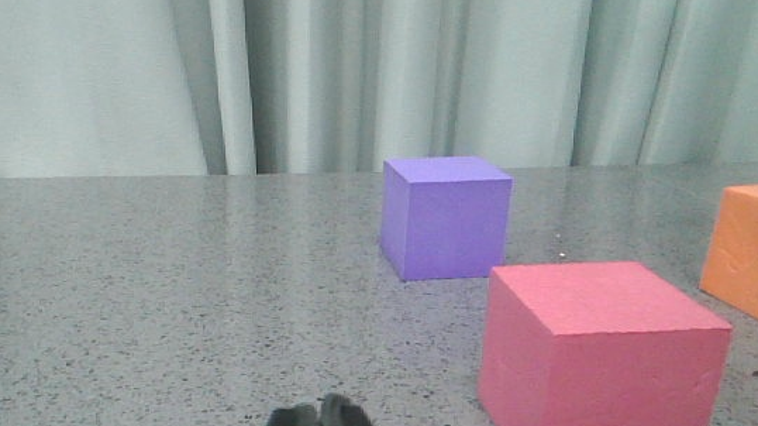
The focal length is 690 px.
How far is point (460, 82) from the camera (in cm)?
66.8
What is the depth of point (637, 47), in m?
0.638
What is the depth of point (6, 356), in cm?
32.2
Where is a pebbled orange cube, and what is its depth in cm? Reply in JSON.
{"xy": [734, 263], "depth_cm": 37.2}
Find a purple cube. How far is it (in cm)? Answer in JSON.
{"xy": [444, 203], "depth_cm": 39.1}
